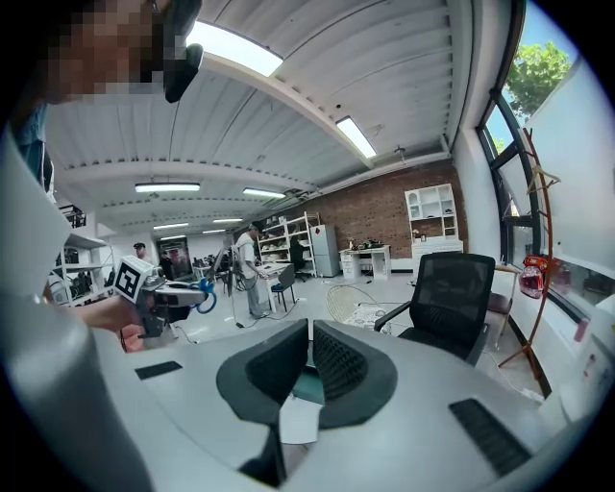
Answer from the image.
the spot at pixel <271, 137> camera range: 231 centimeters
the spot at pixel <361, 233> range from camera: 460 centimeters
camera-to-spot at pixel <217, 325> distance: 256 centimeters
